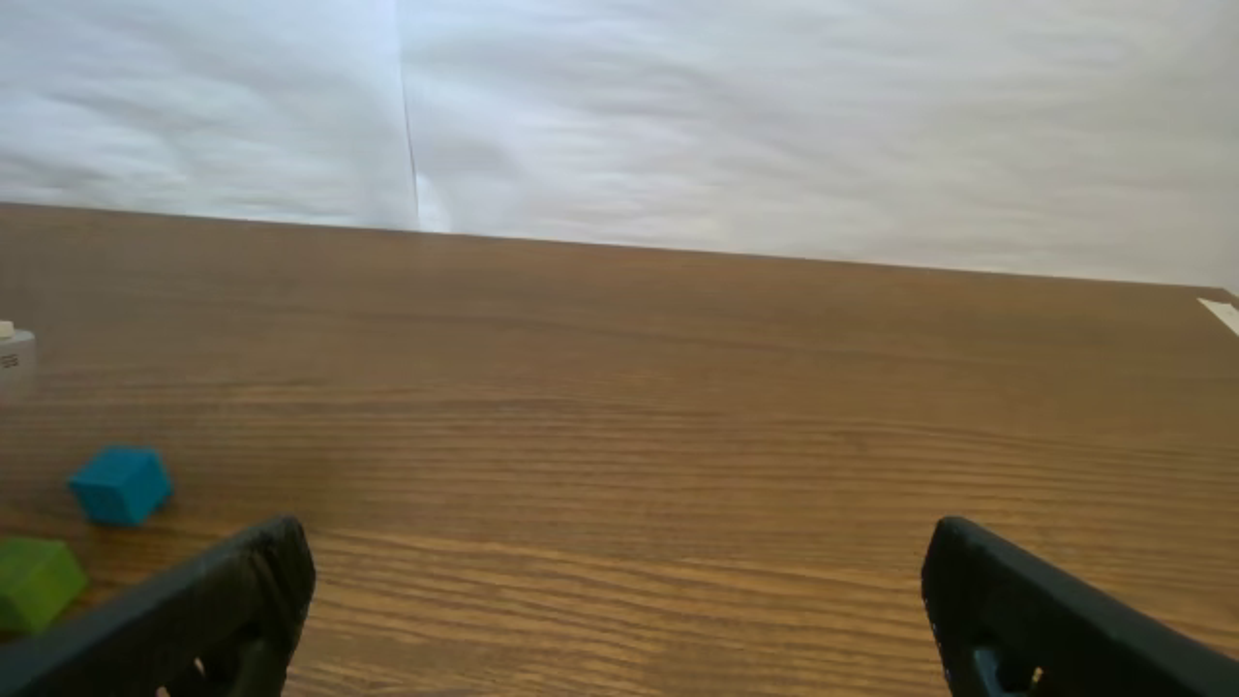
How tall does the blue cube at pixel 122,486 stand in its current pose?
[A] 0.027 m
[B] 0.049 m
A
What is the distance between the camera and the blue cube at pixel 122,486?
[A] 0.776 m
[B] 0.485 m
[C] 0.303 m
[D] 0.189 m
C
